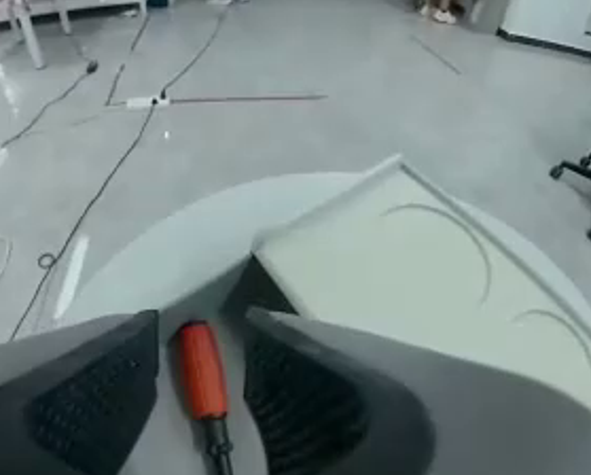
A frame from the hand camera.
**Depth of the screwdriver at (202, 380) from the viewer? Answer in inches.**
About 7.1 inches from the camera.

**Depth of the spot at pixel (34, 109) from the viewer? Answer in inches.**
About 48.2 inches from the camera.

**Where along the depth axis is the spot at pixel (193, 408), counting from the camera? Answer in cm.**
That's 17.6 centimetres.

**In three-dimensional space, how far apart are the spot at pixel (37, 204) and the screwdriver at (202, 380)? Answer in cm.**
That's roughly 119.6 centimetres.

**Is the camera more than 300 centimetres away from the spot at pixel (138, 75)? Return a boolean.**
False

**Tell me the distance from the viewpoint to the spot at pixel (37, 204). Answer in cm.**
94.8 centimetres from the camera.

